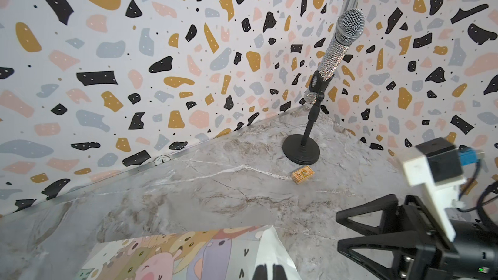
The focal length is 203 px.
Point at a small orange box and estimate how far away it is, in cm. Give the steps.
Pixel: (303, 174)
Edges: (292, 179), (311, 168)
Apparent size = √((311 - 292)² + (179 - 168)²) = 22 px
Physical size ≈ 6.2 cm
Distance from the camera = focal length × physical size / apparent size = 203 × 6.2 / 22 = 57.2 cm
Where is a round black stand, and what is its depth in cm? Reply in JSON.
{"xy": [301, 150], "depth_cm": 59.6}
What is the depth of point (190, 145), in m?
0.58
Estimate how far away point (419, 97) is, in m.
0.60
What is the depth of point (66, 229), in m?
0.38
